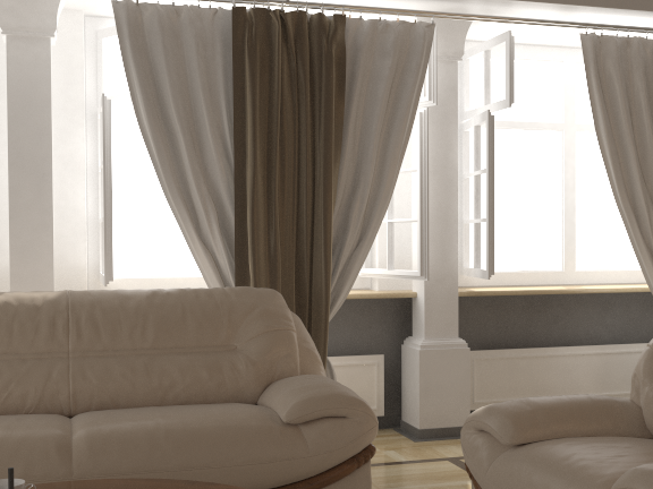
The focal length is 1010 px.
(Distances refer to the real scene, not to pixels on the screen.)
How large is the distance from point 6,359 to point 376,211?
1.96 metres

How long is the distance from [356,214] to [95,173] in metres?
1.49

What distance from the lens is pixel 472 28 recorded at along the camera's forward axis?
5.73m

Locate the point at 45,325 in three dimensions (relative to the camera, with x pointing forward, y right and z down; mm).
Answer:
(3936, -1067, 311)

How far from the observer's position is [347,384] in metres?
5.65

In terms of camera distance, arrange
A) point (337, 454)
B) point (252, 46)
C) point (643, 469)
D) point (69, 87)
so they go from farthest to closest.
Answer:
point (69, 87) > point (252, 46) > point (337, 454) > point (643, 469)

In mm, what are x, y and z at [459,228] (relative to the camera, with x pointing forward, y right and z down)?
(6044, 806, -100)

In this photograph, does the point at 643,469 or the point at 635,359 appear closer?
the point at 643,469

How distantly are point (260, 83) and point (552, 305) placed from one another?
94.5 inches

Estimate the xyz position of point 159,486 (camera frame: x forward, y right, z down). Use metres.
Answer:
(2.92, -0.48, 0.70)

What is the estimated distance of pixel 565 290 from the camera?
583 centimetres

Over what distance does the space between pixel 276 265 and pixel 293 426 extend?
133 cm

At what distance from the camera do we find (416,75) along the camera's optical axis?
16.6ft

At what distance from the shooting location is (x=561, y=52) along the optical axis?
6.21m

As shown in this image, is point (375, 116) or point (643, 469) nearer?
point (643, 469)

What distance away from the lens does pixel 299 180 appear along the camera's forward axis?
16.1ft

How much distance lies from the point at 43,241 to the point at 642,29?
3291 mm

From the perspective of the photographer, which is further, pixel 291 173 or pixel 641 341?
pixel 641 341

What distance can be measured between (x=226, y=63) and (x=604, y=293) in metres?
2.83

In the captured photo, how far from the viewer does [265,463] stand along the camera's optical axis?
3.48 m

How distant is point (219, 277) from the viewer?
4.85m

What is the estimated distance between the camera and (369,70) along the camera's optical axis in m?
5.06

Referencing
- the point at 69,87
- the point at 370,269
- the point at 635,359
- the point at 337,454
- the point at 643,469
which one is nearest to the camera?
the point at 643,469
